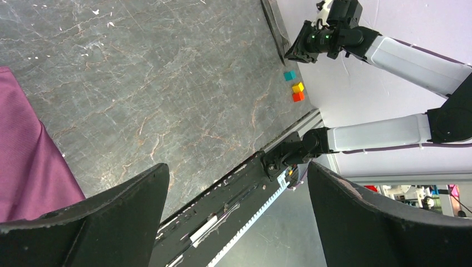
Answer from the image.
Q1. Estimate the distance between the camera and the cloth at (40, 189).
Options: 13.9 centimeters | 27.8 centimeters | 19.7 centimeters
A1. 27.8 centimeters

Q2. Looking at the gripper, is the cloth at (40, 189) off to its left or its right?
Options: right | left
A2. left

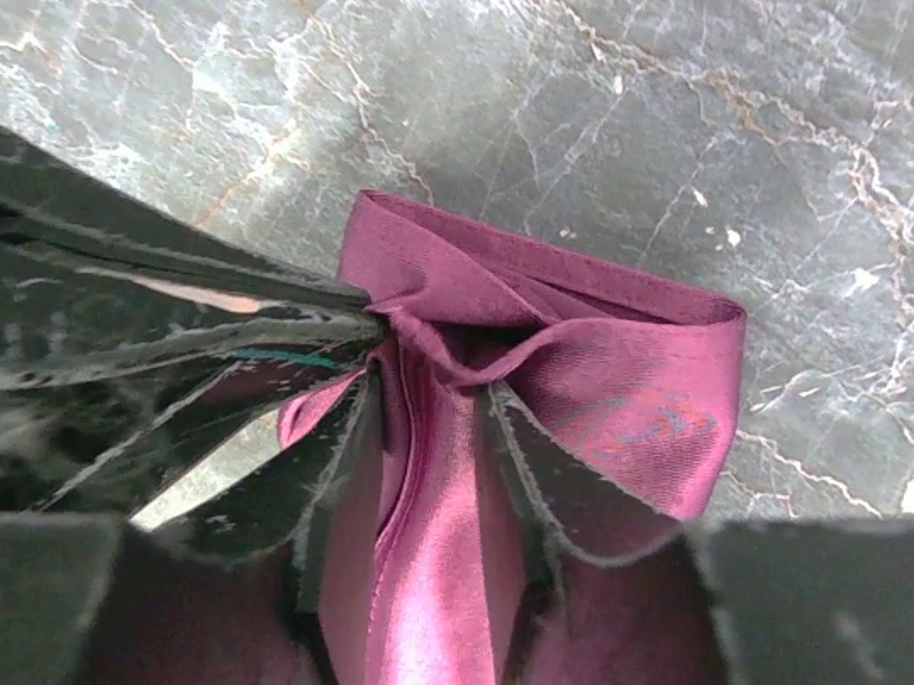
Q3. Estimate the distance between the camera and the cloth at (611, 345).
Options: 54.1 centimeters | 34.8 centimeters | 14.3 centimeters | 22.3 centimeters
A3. 14.3 centimeters

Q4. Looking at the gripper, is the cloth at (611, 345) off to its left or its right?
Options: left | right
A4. right

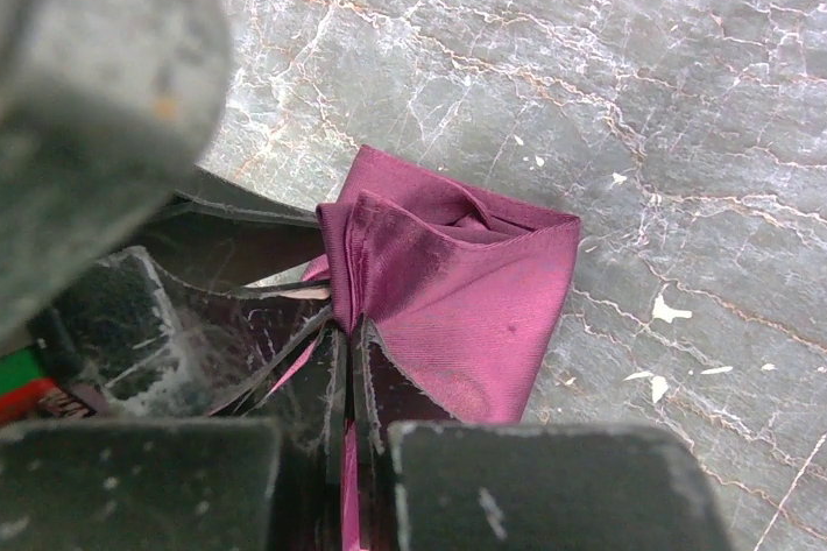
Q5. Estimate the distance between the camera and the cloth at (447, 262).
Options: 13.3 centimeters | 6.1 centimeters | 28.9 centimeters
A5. 13.3 centimeters

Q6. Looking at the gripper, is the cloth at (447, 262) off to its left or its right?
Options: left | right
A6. right

